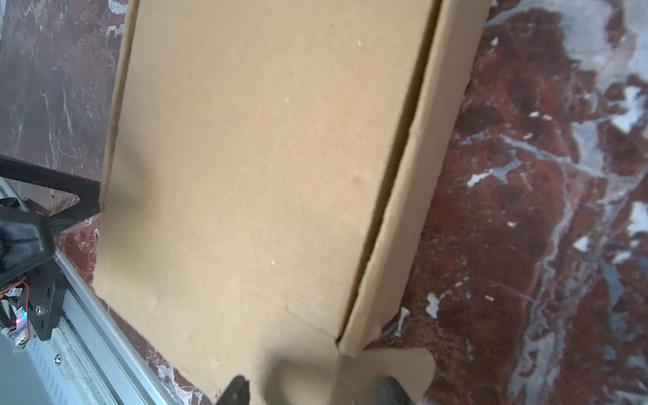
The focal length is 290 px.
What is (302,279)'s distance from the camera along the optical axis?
8.8 centimetres

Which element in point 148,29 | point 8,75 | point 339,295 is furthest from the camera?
point 8,75

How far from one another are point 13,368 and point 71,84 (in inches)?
13.09

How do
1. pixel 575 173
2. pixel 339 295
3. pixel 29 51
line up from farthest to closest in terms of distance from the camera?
pixel 29 51 > pixel 575 173 > pixel 339 295

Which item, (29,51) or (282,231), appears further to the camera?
(29,51)

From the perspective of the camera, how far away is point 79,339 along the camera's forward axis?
0.26 m

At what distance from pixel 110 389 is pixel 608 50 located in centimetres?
36.0

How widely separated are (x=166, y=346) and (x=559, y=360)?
15.0cm

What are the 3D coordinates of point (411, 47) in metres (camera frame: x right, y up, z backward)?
(0.022, 0.036, -0.079)

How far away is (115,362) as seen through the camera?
23.1 cm

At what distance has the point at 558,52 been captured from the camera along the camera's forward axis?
10.8 centimetres

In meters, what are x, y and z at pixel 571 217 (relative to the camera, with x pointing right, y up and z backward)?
(0.082, -0.005, -0.103)

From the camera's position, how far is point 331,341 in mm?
82

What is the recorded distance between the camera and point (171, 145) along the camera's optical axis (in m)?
0.13

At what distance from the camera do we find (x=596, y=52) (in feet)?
0.34

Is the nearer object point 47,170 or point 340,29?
point 340,29

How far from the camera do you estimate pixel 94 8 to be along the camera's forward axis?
27.4cm

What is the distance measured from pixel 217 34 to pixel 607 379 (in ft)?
0.57

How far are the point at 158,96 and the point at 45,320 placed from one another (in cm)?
29.6

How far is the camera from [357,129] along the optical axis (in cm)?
8.4

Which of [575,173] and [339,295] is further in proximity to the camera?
[575,173]

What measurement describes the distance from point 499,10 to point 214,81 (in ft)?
0.36

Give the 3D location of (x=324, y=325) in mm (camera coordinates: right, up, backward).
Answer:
(0, -33, -84)
